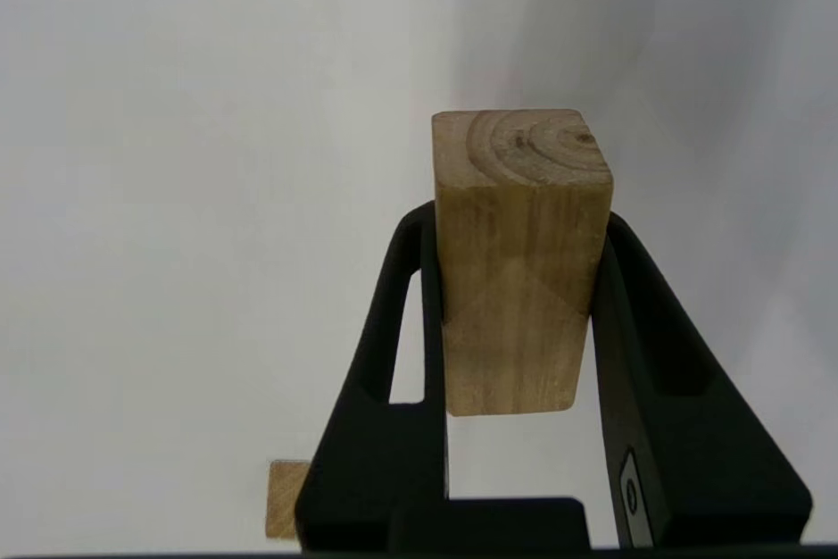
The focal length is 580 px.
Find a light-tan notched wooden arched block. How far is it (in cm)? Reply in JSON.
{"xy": [520, 258], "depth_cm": 10.3}
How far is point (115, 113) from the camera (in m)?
0.188
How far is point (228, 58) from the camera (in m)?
0.174
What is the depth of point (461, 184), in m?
0.095
